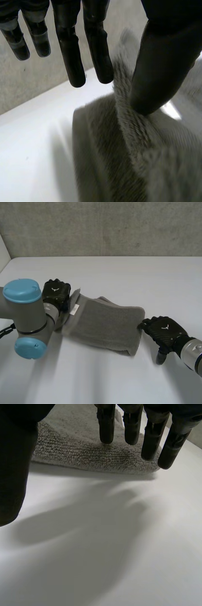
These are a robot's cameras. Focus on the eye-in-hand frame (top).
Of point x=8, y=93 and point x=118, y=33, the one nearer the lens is point x=8, y=93.
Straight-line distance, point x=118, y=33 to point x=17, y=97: 44.6 cm.
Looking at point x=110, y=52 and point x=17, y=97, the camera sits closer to point x=17, y=97.
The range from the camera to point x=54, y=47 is 56.8 cm.
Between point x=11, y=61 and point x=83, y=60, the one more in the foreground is point x=11, y=61.
